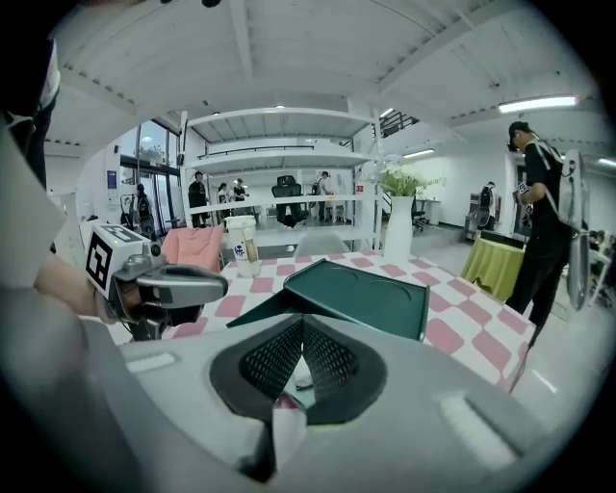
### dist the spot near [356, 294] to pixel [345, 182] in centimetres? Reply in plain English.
My estimate is 449.1 centimeters.

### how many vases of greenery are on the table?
There is one vase.

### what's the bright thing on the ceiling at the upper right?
a ceiling light

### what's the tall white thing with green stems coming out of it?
a vase

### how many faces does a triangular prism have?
five

